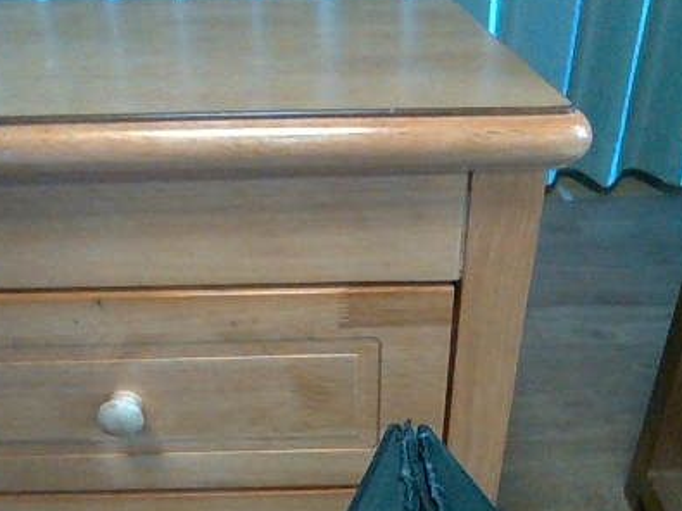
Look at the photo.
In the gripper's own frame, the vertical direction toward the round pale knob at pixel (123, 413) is down.
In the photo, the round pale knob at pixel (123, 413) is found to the left of the gripper.
